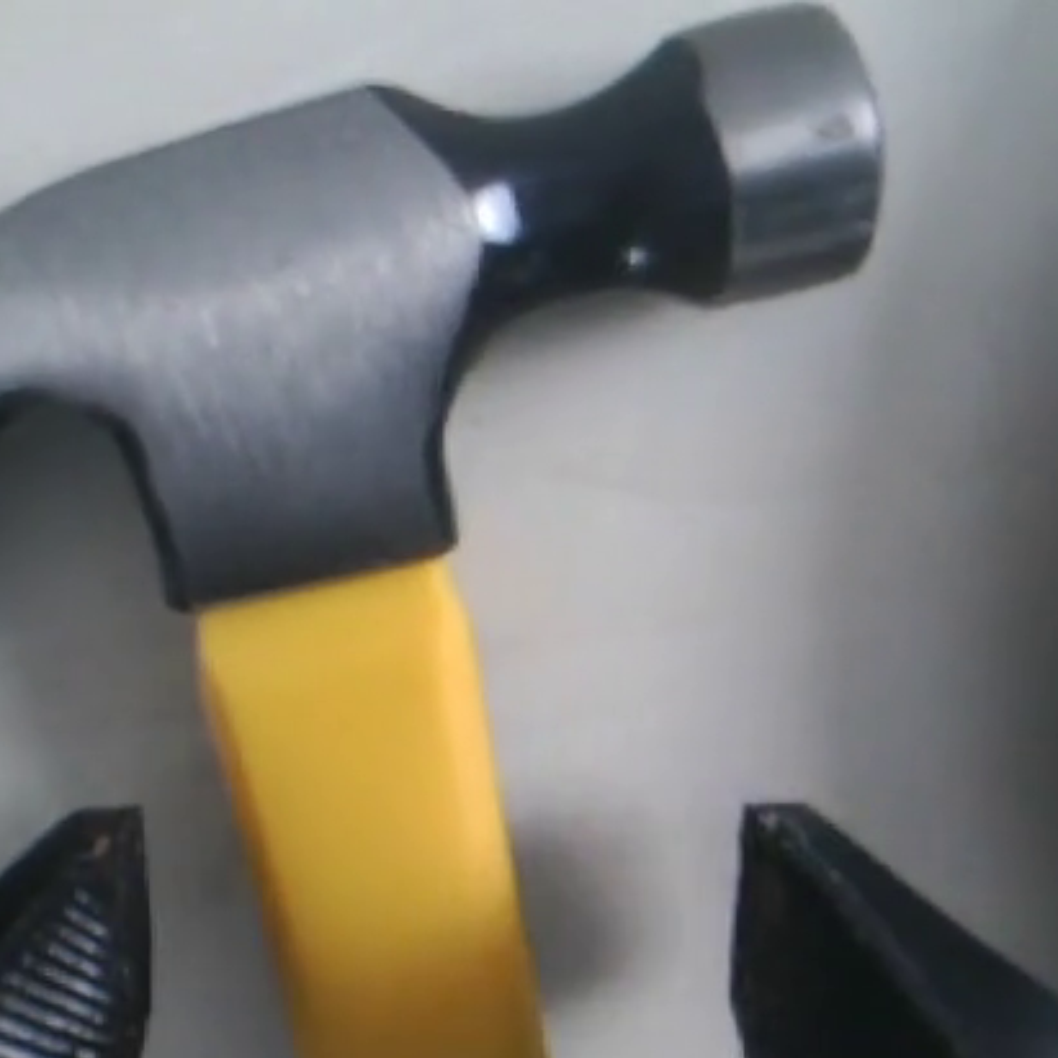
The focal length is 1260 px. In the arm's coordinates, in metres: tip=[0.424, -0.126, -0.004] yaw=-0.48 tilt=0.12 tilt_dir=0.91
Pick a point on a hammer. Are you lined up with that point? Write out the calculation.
Hammer: at (289, 361)
Going straight down, the gripper lands at: (450, 898)
Error right in the image ≈ -0.013 m
Error up in the image ≈ 0.051 m
Image right, in the arm's axes = (cos(yaw), sin(yaw)) = (cos(-0.48), sin(-0.48)) = (0.887, -0.462)
Image up, in the arm's axes = (-sin(yaw), cos(yaw)) = (0.462, 0.887)
Move = error right × image right + error up × image up = -0.013 × (0.887, -0.462) + 0.051 × (0.462, 0.887) = (0.012, 0.051) m
Goal = tip + move = (0.424, -0.126) + (0.012, 0.051) = (0.436, -0.075) m
Distance to move = √(0.012² + 0.051²) = 0.052 m
Lined up (within 0.02 m)? 0.052 ≥ 0.02, so no
